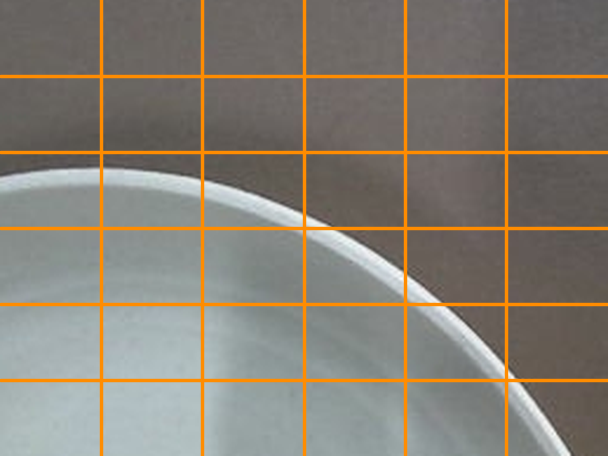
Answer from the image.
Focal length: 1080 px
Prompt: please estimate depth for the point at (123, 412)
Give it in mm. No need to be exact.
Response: 217 mm

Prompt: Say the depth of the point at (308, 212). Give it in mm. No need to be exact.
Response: 210 mm

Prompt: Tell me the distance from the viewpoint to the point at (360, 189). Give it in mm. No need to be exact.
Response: 207 mm

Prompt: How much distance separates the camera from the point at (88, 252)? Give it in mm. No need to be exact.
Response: 207 mm

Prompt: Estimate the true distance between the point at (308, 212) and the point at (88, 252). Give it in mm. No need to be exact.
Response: 41 mm

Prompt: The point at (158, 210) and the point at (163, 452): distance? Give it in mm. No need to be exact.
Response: 49 mm

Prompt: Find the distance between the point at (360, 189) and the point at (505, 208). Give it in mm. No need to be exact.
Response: 28 mm

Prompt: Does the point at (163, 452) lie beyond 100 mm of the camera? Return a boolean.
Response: true

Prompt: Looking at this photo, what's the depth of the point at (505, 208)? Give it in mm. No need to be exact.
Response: 198 mm

